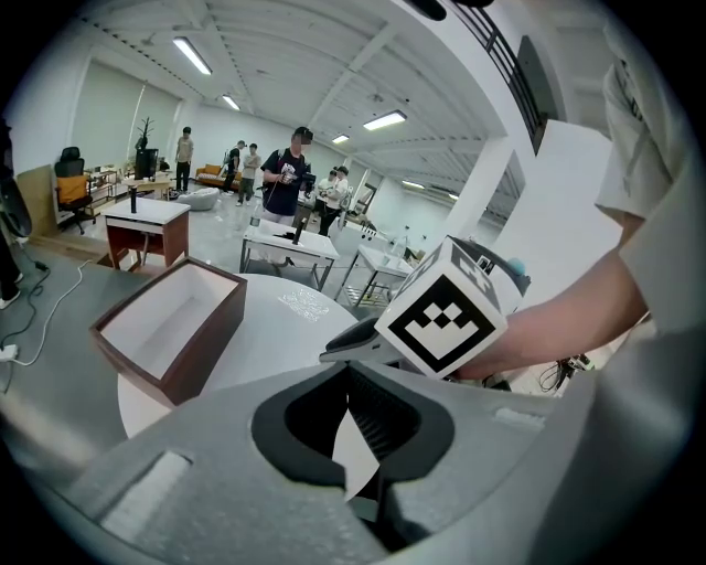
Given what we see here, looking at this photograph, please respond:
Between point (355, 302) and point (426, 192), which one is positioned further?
point (426, 192)

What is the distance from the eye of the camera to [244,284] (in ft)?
0.82

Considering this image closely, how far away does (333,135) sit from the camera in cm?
405.2

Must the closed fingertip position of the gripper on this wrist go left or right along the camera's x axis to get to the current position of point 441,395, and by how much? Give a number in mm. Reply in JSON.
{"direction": "right", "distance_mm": 32}

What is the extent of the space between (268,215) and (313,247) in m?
0.69

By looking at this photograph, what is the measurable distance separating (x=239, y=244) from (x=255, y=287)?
95.06 inches

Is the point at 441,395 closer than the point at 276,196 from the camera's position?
Yes

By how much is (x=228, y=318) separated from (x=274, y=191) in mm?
1544

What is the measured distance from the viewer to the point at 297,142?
1.24 m

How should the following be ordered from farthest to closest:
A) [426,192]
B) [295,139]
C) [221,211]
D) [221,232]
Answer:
[426,192]
[221,211]
[221,232]
[295,139]

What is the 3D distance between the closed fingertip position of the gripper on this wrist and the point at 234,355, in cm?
24.4

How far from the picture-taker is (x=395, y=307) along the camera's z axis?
0.11 meters

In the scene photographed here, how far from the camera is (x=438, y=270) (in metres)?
0.09

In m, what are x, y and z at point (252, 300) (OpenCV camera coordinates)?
(-0.223, 0.045, 0.348)

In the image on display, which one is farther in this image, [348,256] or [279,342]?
[348,256]

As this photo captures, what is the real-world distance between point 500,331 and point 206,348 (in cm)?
30.1

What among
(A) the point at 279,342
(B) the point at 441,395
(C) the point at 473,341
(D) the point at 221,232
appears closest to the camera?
(B) the point at 441,395

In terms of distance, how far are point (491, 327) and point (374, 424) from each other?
0.09 metres

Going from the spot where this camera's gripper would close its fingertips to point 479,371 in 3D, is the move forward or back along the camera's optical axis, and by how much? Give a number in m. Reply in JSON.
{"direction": "forward", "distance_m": 0.022}

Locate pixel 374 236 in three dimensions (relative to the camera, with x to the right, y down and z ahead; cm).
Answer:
(62.9, -114.8, 418.5)

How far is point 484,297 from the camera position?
8.4 cm

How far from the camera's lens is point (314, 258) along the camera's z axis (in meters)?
1.27

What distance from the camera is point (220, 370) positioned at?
20.0cm

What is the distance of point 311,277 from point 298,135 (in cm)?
136.5

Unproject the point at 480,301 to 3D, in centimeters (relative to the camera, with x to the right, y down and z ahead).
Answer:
(7.8, 1.2, 8.5)

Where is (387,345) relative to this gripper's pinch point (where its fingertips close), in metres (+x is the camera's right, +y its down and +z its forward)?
(0.027, 0.006, 0.036)

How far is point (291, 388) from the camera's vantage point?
0.221ft
